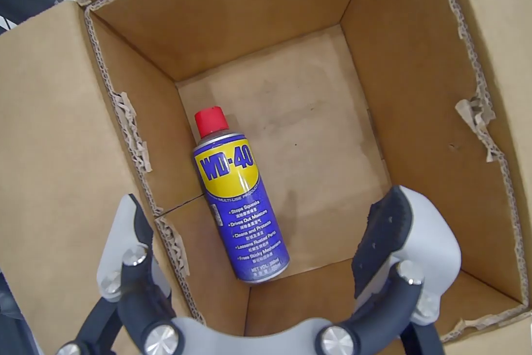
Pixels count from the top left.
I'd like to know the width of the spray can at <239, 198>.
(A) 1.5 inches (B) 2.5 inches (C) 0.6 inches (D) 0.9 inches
(B) 2.5 inches
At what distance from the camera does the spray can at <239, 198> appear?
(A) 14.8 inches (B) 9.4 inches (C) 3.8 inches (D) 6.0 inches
(B) 9.4 inches
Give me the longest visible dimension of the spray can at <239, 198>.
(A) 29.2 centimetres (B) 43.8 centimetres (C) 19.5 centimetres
(C) 19.5 centimetres
